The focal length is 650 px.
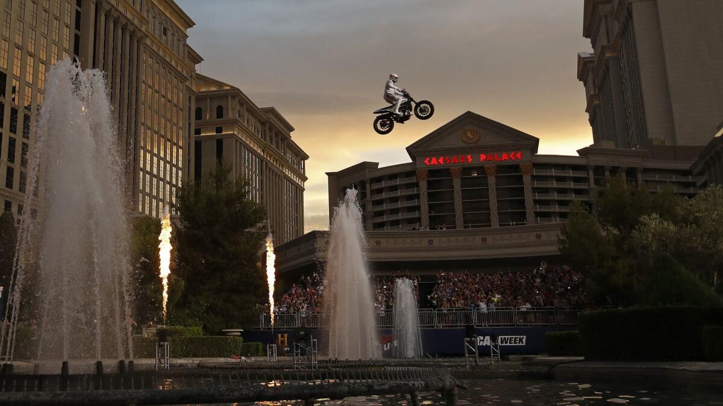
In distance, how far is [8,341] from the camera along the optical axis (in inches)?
680

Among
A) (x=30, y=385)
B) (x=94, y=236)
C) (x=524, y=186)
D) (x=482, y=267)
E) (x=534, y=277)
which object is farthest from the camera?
(x=524, y=186)

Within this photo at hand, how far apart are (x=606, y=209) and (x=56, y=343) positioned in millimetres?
32120

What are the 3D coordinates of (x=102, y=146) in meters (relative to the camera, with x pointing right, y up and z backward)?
(-8.19, 1.79, -20.41)

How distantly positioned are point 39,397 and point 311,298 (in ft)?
108

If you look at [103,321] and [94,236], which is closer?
[94,236]

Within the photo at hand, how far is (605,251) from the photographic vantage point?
120 feet

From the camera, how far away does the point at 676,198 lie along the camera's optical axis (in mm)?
40188

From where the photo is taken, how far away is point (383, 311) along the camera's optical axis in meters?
32.1

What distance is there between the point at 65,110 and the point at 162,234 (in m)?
16.4

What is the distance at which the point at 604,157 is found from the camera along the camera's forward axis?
72000 mm

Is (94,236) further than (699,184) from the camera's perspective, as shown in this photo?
No

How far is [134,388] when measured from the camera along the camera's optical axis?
978 cm

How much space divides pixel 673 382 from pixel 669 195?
93.2 ft

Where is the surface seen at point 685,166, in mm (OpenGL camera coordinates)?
(36727, 4160, -73125)

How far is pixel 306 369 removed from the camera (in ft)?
54.1

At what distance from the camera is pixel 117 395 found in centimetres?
695

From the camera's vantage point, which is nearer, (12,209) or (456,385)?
(456,385)

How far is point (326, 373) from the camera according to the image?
1198 cm

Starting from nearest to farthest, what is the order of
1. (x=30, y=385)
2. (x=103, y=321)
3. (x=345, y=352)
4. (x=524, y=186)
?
1. (x=30, y=385)
2. (x=345, y=352)
3. (x=103, y=321)
4. (x=524, y=186)

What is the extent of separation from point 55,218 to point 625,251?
3100cm

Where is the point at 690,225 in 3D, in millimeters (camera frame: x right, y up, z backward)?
(18238, -1268, -35781)

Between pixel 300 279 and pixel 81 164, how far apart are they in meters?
33.9
